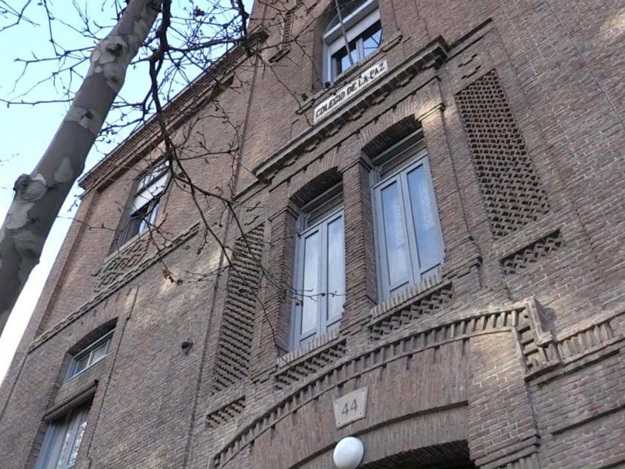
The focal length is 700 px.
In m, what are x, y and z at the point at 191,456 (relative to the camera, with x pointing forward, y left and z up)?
(8.17, 1.39, -2.57)

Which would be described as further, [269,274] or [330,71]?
[330,71]

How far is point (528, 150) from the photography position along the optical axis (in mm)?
7308

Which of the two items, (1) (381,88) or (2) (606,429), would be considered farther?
(1) (381,88)

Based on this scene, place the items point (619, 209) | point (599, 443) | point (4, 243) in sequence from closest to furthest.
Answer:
point (4, 243), point (599, 443), point (619, 209)

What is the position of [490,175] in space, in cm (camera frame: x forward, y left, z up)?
(752, -194, 65)

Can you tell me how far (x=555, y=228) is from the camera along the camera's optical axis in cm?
636

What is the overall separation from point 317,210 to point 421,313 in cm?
360

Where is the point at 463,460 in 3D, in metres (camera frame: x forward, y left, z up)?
(6.02, -1.31, -1.96)

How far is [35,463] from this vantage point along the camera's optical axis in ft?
37.3

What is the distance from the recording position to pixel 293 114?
12.0 metres

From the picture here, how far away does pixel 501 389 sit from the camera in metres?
5.55

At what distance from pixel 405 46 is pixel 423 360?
5971 mm

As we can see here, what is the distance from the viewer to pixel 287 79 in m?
13.3

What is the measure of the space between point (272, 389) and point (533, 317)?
11.0ft

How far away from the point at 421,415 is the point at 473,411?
576mm

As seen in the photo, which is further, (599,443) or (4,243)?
(599,443)

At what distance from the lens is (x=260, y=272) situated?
31.4 ft

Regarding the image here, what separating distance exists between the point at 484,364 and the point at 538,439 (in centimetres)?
87

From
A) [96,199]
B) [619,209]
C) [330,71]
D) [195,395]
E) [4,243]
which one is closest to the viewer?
[4,243]

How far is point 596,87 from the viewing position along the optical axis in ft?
23.2

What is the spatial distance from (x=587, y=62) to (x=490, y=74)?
1.44 metres

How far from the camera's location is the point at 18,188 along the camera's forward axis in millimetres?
4106
